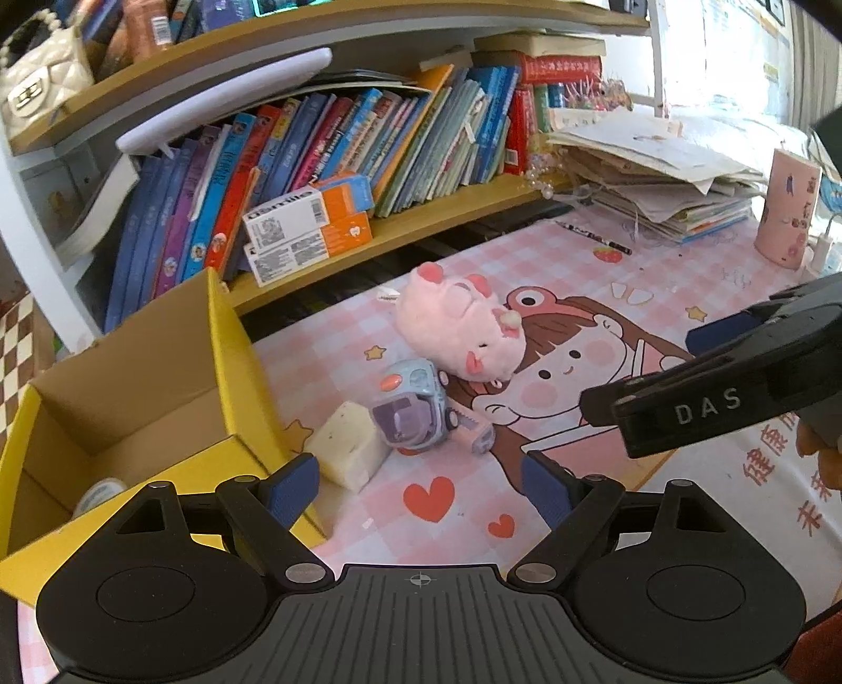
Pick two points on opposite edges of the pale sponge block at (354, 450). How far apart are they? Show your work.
Actual size ~ 4.9 cm
Endpoints: (325, 423), (376, 471)
Size in pixels = sqrt((376 - 325)**2 + (471 - 423)**2) = 70 px
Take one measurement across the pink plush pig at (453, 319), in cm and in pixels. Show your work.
Actual size ~ 10.5 cm
Endpoints: (399, 296), (524, 349)
Size in pixels = sqrt((524 - 399)**2 + (349 - 296)**2) = 136 px
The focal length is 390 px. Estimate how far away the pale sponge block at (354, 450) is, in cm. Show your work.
Depth = focal length * actual size / size in pixels = 390 * 4.9 / 70 = 27.3 cm
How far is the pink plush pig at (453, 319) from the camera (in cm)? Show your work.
Depth = focal length * actual size / size in pixels = 390 * 10.5 / 136 = 30.1 cm
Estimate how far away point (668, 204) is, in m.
0.398
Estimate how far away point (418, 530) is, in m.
0.233
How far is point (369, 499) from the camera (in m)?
0.254
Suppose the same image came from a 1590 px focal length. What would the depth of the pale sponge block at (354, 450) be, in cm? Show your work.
Depth = focal length * actual size / size in pixels = 1590 * 4.9 / 70 = 111.3 cm
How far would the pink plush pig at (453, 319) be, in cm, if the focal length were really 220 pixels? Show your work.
Depth = focal length * actual size / size in pixels = 220 * 10.5 / 136 = 17.0 cm
